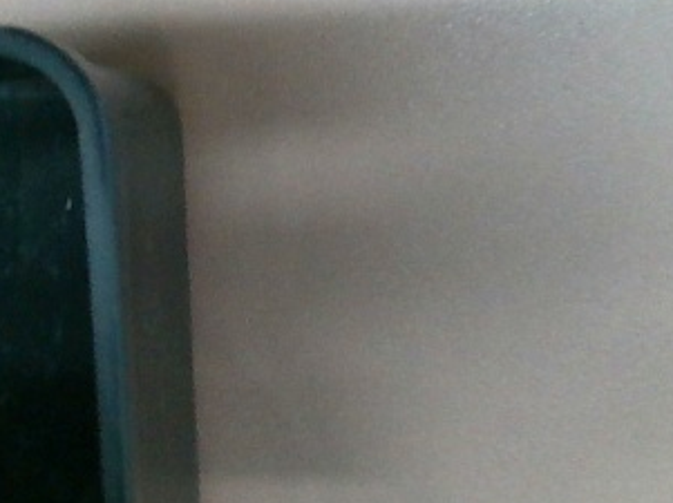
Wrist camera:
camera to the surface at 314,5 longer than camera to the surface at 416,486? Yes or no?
no
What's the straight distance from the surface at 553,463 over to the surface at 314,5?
That's roughly 0.129 metres.
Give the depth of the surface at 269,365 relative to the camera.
Close to 0.224 metres.
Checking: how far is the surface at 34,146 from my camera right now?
Roughly 0.204 metres from the viewpoint.
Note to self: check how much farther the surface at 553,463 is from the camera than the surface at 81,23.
The surface at 553,463 is 0.032 metres farther back.
